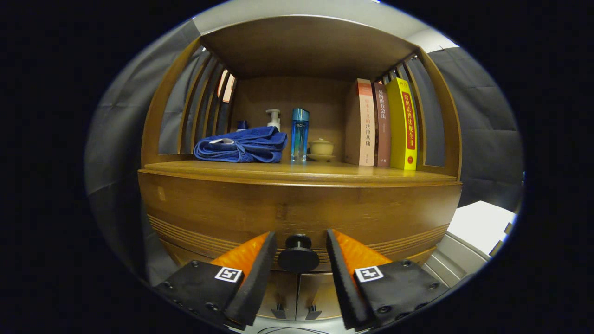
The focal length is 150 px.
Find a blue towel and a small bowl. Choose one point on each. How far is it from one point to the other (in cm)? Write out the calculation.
Blue towel: pixel (252, 145), depth ≈ 26.5 cm
Small bowl: pixel (320, 146), depth ≈ 43.7 cm
Gap across the image ≈ 14.9 cm
Depth gap = 43.7 − 26.5 = 17.2 cm
Straight-line distance = √(gap across the image² + depth gap²) = √(14.9² + 17.2²) = 22.8 cm
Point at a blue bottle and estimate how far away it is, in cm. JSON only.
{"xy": [300, 114], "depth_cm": 44.2}
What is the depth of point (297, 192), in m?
0.155
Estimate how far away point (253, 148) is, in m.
0.263
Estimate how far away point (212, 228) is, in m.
0.157
